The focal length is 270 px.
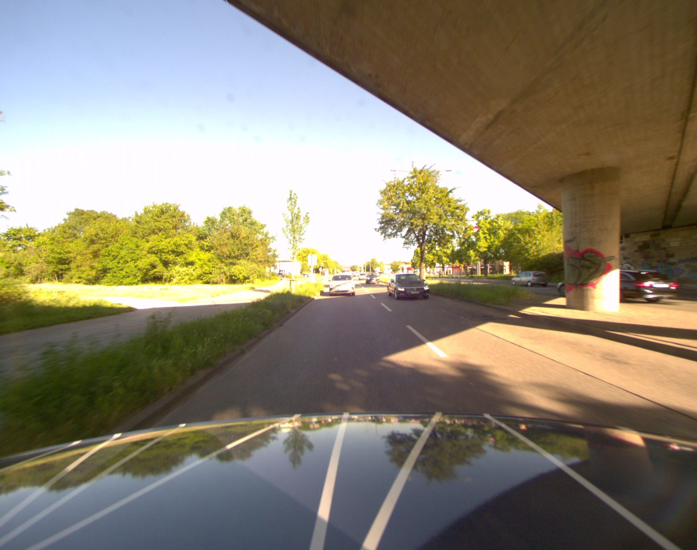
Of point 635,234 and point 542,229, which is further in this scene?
point 542,229

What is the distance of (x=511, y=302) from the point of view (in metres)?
11.8

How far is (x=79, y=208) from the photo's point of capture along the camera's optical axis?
43991 mm

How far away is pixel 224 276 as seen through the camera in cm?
3295

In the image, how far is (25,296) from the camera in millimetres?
8485

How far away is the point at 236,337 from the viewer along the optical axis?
6.22 m

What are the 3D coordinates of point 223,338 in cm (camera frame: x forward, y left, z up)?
(576, 264, -133)

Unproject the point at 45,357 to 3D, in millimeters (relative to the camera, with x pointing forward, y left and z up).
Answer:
(5465, 6106, -1656)

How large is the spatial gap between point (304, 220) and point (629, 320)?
595 inches

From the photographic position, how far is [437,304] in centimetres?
1319

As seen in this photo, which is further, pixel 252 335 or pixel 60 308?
pixel 60 308

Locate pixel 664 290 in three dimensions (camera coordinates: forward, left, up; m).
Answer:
(10.35, -11.86, -0.60)

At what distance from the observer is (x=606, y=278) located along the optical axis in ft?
26.8

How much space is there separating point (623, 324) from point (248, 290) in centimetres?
2313

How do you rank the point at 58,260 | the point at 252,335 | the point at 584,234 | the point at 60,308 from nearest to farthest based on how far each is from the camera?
the point at 252,335 < the point at 584,234 < the point at 60,308 < the point at 58,260

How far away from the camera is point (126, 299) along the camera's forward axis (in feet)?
51.2

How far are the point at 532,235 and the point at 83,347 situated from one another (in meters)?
41.1

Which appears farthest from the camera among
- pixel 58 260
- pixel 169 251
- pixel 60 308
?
pixel 58 260

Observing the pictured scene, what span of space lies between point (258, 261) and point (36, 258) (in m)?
38.3

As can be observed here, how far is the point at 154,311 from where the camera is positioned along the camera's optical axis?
36.6 feet

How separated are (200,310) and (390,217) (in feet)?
54.5

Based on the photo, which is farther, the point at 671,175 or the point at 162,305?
the point at 162,305

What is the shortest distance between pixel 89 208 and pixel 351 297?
176 feet
